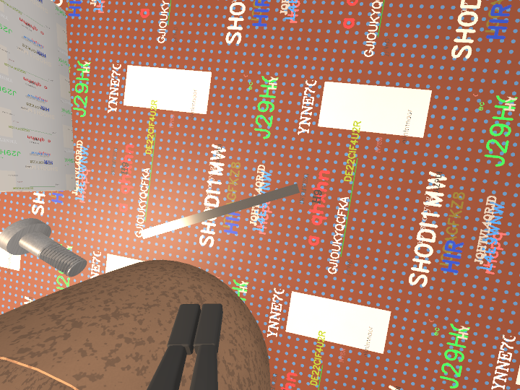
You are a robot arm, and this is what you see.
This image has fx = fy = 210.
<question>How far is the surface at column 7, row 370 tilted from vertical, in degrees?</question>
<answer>4</answer>
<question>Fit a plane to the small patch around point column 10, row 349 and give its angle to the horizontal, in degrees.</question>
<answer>90</answer>
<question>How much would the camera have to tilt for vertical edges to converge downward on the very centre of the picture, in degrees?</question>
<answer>8</answer>
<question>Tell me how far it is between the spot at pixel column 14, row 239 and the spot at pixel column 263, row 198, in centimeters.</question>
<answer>25.5</answer>
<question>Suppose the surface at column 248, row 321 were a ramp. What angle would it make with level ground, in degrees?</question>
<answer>84</answer>
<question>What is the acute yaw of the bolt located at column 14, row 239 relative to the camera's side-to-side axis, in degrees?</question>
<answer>27</answer>
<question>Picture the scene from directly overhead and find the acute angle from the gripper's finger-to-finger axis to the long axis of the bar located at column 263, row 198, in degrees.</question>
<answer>17</answer>
